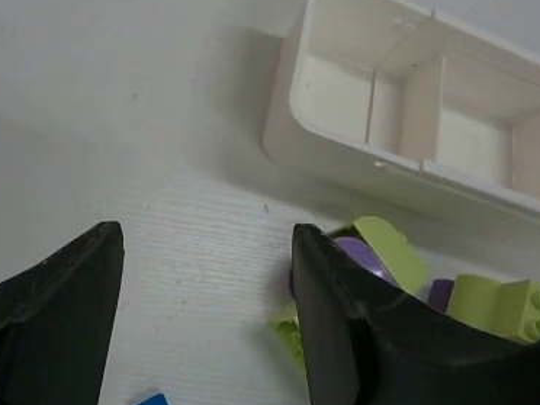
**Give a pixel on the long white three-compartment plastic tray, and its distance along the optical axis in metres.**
(279, 116), 0.278 metres

